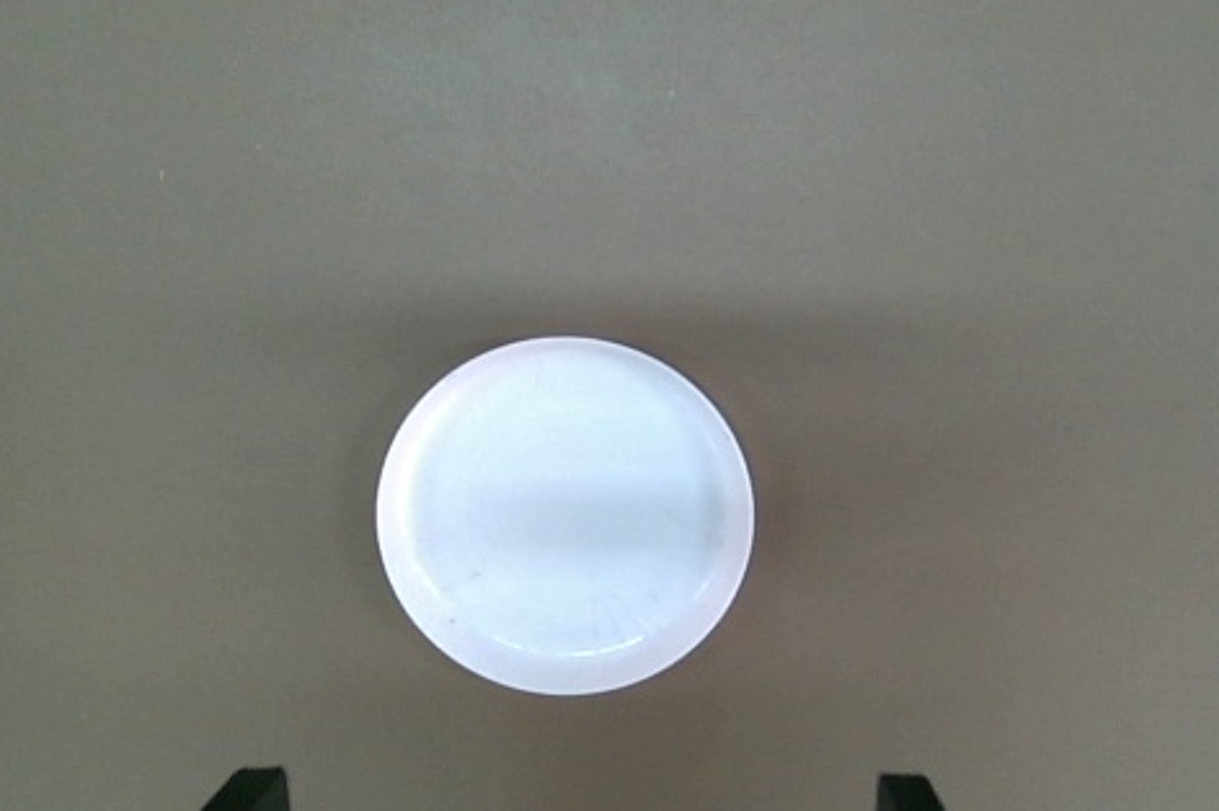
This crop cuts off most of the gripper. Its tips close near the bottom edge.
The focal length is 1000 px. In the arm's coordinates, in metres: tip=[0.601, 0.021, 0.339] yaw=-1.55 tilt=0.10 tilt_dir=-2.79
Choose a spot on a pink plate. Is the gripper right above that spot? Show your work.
Pink plate: at (566, 515)
Spot straight below the gripper: (609, 415)
Gap right in the image ~ -0.022 m
Gap up in the image ~ -0.051 m
Image right, in the arm's axes = (cos(yaw), sin(yaw)) = (cos(-1.55), sin(-1.55)) = (0.021, -1.000)
Image up, in the arm's axes = (-sin(yaw), cos(yaw)) = (1.000, 0.021)
Move = gap right * image right + gap up * image up = -0.022 * (0.021, -1.000) + (-0.051) * (1.000, 0.021) = (-0.051, 0.021) m
Target = tip + move = (0.601, 0.021) + (-0.051, 0.021) = (0.550, 0.042) m
Distance to move = sqrt((-0.051)**2 + 0.021**2) = 0.055 m
Lined up (within 0.02 m)? 0.055 >= 0.02, so no
